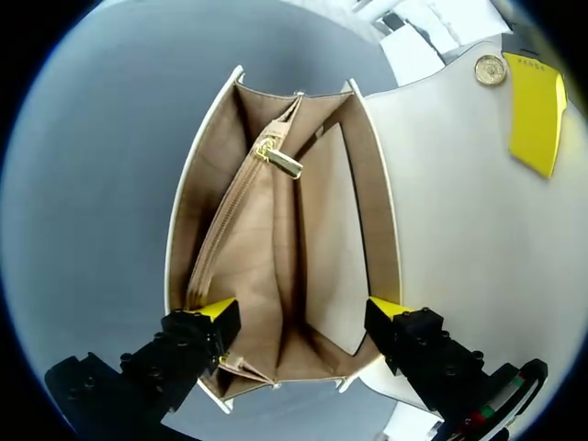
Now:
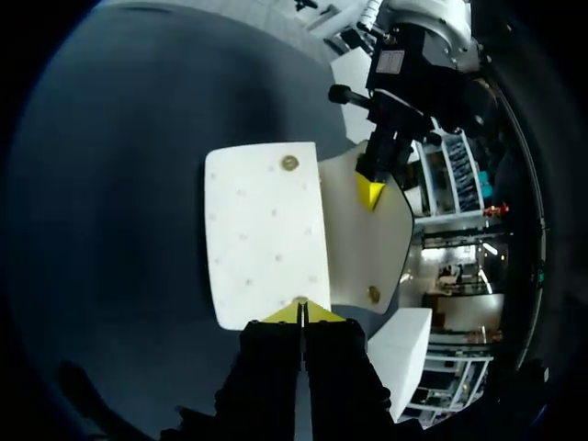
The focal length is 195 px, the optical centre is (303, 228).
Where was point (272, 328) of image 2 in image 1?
on the gripper
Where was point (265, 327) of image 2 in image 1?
on the gripper
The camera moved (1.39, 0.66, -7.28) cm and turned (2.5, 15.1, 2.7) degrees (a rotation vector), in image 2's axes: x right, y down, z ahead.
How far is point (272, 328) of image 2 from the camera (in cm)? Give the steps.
In image 1: it moves with the camera, so can't triangulate
Estimated depth ~ 8.1 cm
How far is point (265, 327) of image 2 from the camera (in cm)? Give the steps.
In image 1: it moves with the camera, so can't triangulate
Estimated depth ~ 8.1 cm
